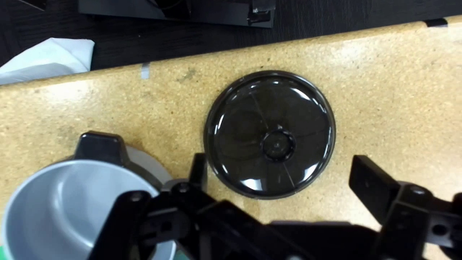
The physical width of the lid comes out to 12 cm.
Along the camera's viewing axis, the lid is 24 cm out.
